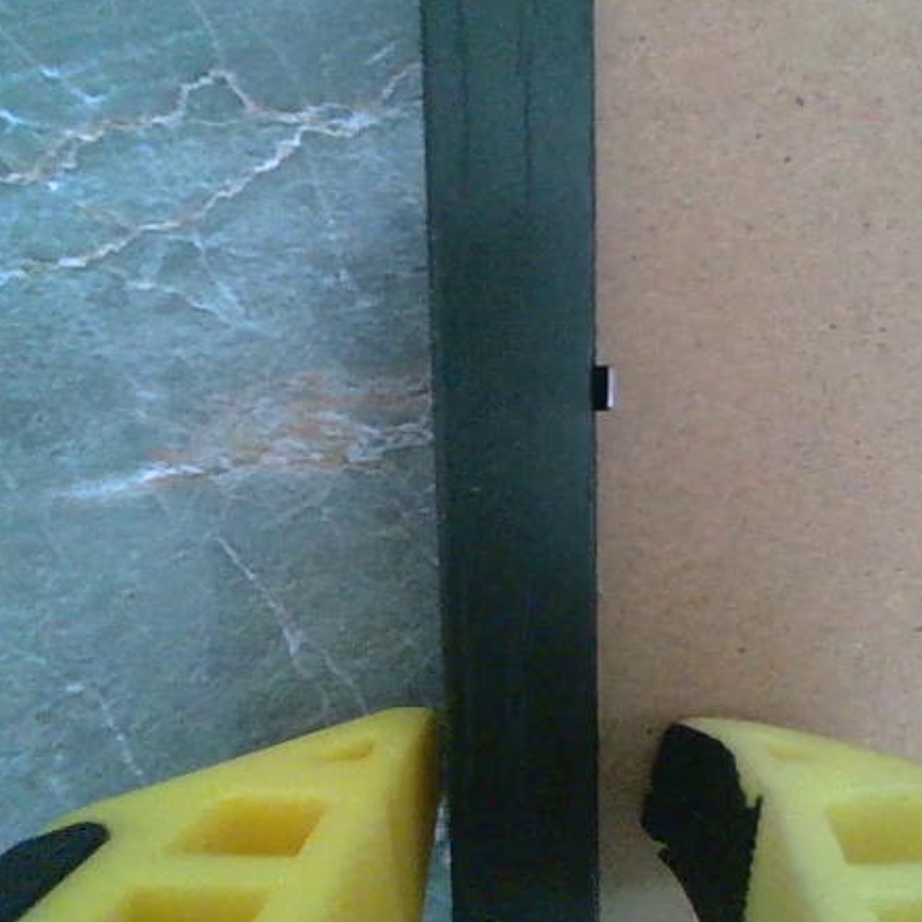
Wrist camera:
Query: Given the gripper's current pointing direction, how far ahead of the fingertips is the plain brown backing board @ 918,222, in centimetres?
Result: 2.3 cm.
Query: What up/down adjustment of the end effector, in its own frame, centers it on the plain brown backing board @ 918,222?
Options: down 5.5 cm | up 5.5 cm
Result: up 5.5 cm
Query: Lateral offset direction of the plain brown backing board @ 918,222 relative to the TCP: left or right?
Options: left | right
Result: right
